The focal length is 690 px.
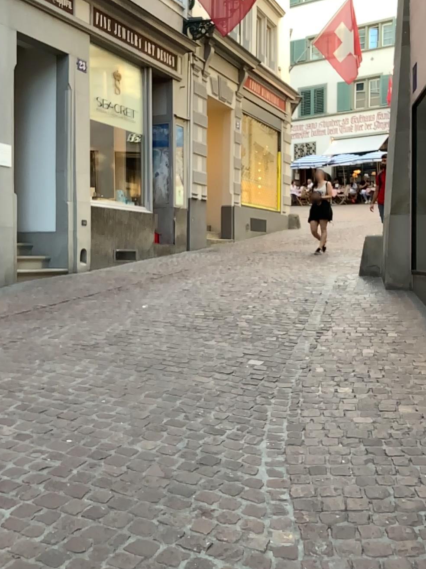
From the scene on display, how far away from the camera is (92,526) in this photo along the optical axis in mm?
2503

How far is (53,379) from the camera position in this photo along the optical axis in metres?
4.19

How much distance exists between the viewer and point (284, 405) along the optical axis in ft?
12.8

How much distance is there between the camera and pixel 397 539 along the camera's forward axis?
245 cm

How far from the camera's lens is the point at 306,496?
2.79 meters

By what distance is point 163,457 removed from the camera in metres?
3.13

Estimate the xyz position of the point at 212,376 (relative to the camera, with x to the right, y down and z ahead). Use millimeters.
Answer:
(0, 580, 4419)

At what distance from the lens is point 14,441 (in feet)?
10.6

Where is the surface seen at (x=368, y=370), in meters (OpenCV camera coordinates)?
(1.02, 0.56, 4.53)

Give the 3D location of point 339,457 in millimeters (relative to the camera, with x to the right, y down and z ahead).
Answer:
(571, 780, 3153)

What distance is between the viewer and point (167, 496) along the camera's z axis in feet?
9.05

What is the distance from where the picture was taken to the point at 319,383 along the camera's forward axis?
4.30m
